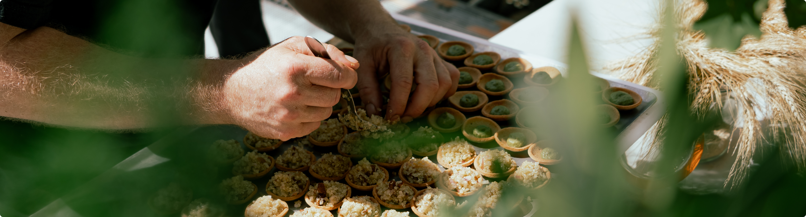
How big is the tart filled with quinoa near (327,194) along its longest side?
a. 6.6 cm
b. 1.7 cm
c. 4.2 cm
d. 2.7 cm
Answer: c.
